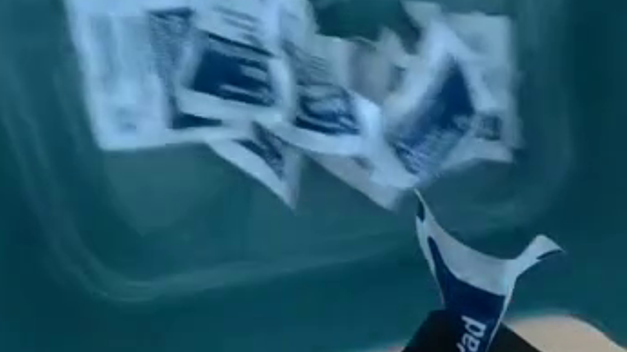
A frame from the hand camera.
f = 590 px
Q1. What's the distance to the teal plastic bin at (615,260) from the camera position in cm? Number only. Don't guess: give None if it isn't shown.
A1. 16.5

Q2. How far into the scene is the spot at (447,323), counting from the camera in cm? Number only.
A2. 9.4

Q3. Depth to the spot at (531,86), please. Give it in cm. Number only.
A3. 19.2

